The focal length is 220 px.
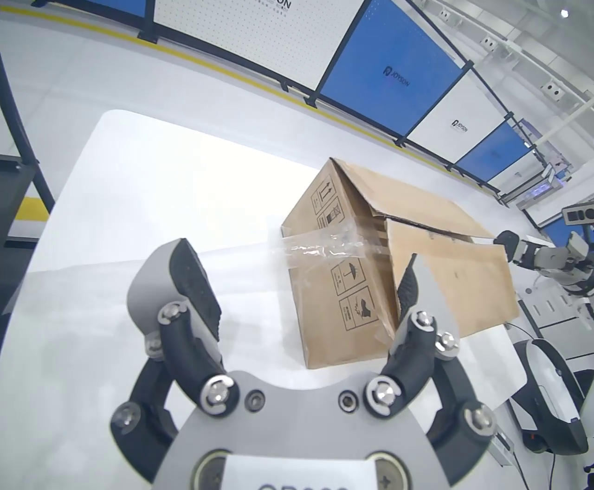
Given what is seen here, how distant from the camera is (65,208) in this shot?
9.92 inches

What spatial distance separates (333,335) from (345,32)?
8.514ft

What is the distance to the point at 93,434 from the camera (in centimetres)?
17.7

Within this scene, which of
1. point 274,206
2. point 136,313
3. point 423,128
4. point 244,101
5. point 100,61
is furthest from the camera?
point 423,128

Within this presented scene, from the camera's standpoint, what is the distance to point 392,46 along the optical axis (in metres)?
2.051

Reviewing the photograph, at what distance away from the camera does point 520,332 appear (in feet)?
6.386

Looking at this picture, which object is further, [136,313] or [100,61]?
[100,61]

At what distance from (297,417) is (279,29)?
251.6 cm

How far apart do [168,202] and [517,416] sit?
2.255 meters

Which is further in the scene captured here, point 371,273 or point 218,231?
point 218,231

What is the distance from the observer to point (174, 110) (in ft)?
4.288

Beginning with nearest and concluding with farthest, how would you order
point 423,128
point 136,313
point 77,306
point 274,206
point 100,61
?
point 136,313 → point 77,306 → point 274,206 → point 100,61 → point 423,128

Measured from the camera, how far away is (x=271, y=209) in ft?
1.373

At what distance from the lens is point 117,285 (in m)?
0.245

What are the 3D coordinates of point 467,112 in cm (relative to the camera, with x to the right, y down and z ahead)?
(225.8, -183.0, 290.6)

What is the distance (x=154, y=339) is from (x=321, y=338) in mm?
226

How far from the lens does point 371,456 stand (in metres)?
0.050

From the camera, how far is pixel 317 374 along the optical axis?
30.3cm

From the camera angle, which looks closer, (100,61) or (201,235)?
(201,235)

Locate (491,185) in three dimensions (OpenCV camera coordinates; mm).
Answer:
(4178, -1317, 4735)

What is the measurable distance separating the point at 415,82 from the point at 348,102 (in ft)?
2.606

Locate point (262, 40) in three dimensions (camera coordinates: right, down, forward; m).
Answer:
(-0.348, -1.741, 1.795)

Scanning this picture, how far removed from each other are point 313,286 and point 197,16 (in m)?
2.338
